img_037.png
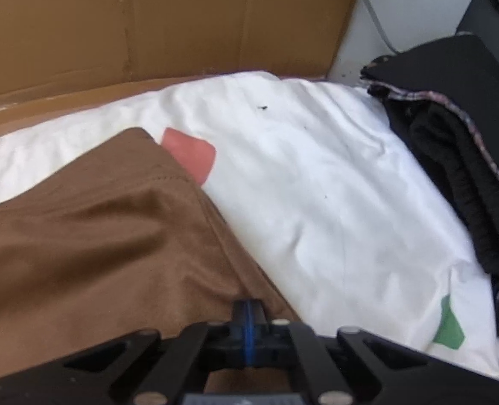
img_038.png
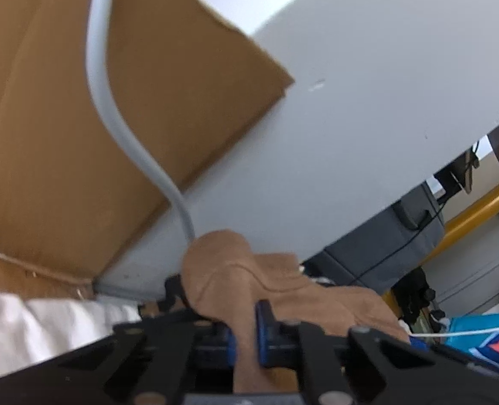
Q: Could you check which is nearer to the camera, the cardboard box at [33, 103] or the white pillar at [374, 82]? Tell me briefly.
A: The cardboard box is closest.
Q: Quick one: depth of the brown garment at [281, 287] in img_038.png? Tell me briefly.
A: Roughly 16.5cm.
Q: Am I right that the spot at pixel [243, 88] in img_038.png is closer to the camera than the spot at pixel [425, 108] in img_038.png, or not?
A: yes
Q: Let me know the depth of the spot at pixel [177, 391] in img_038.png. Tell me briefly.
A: I'd estimate 5.8cm.
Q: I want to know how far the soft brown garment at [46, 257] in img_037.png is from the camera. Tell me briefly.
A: It's roughly 14.6cm from the lens.
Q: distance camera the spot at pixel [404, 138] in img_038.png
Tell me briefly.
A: Somewhere near 23.4cm.
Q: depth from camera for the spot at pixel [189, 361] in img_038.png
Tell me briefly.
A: 7.5cm.
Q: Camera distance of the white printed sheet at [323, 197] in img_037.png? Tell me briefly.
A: 21.6cm or so.
